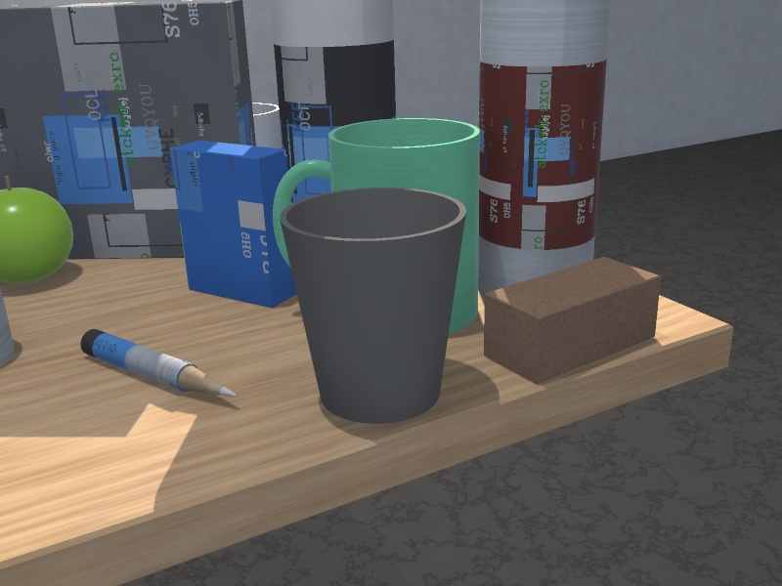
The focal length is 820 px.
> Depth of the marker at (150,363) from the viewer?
about 43.7 cm
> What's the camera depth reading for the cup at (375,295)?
about 36.1 cm
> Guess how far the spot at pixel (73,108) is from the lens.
about 59.2 cm
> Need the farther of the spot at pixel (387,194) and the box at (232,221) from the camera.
the box at (232,221)
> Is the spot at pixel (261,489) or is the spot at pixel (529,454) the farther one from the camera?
the spot at pixel (529,454)
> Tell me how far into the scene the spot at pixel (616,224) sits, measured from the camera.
about 343.9 cm
